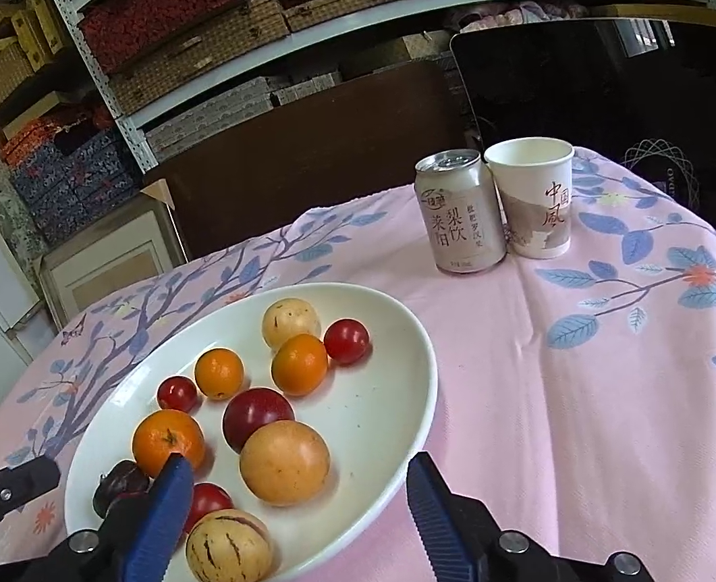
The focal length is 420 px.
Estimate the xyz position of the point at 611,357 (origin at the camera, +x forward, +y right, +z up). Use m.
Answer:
(0.205, 0.147, -0.031)

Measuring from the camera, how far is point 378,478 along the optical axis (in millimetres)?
184

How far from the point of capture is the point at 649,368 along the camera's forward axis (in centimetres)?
18.5

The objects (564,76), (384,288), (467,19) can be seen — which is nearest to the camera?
(384,288)

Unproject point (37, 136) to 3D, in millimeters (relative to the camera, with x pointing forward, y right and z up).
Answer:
(1112, -1124, 628)

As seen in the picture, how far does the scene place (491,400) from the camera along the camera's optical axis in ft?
0.718

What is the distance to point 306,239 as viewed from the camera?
19.60 inches

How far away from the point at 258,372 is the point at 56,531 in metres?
0.208

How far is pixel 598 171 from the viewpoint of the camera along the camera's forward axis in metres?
0.404

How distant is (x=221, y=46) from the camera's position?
0.922 meters

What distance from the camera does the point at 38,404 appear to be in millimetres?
392

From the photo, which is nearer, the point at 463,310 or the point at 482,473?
the point at 482,473

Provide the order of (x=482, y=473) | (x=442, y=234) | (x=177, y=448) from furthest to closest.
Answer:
(x=442, y=234), (x=177, y=448), (x=482, y=473)

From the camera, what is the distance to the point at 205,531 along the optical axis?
0.479ft

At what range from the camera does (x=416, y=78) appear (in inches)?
37.58

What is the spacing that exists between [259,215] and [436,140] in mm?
520

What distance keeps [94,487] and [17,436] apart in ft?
0.841

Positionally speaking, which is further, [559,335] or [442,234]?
[442,234]

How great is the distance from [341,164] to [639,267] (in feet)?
2.945

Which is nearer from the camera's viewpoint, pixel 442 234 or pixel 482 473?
pixel 482 473

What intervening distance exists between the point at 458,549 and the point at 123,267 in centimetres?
132.7

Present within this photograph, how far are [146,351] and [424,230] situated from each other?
1.047 ft

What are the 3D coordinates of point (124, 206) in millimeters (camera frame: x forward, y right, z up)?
(1088, -682, 277)
